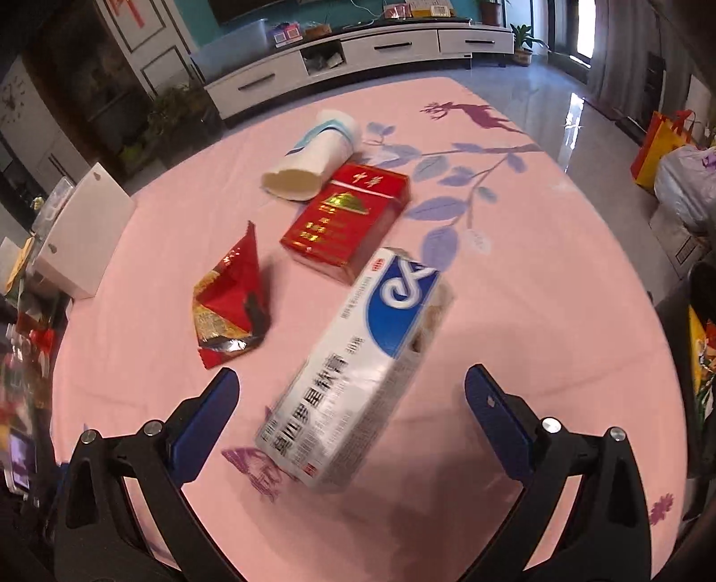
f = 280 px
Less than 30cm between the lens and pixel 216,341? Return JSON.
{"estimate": true}
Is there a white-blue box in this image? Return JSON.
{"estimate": true}
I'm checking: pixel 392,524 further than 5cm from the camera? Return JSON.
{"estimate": true}
